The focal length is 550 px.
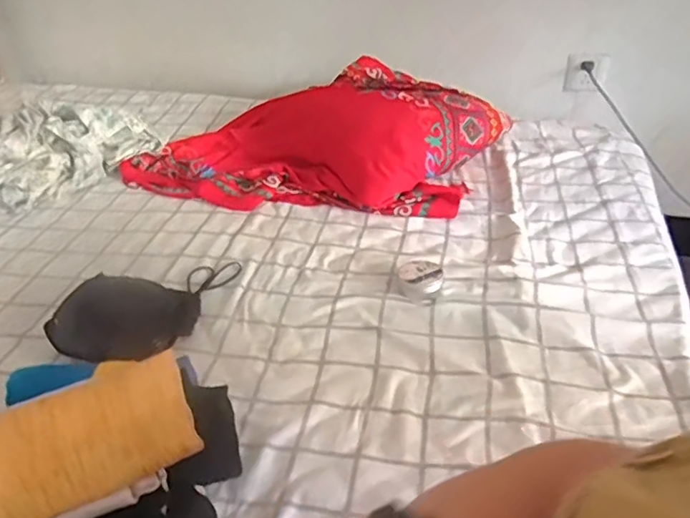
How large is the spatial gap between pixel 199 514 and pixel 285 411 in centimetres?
20.2

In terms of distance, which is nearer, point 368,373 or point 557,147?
point 368,373

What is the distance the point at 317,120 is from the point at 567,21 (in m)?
0.69

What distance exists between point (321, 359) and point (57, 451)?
0.36 meters

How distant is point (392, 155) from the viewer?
3.185ft

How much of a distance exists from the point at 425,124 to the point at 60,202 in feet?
2.39

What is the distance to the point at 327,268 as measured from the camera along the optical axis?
2.866 ft

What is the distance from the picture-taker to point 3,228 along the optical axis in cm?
103.3

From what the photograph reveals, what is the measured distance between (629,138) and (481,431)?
0.88 metres

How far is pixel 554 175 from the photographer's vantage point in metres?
1.07

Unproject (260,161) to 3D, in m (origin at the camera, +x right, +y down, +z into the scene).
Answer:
(-0.173, -0.202, 1.137)

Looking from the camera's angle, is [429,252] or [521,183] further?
[521,183]

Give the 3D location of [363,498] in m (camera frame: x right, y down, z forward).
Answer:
(0.019, 0.246, 0.566)

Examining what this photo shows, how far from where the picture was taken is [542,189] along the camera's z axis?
3.353ft

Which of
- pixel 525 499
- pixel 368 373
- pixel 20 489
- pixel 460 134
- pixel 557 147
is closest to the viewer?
pixel 525 499

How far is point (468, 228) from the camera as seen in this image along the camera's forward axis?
93.4cm

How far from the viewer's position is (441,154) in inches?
39.82

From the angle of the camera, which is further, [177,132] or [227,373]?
[177,132]

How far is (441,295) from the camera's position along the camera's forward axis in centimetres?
80.7

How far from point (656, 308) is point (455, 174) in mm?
450

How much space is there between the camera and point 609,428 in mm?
615

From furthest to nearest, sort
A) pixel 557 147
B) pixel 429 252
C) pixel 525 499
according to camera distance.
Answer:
pixel 557 147, pixel 429 252, pixel 525 499

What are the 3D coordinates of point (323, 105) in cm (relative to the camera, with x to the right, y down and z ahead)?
(-4.4, -31.9, 114.6)
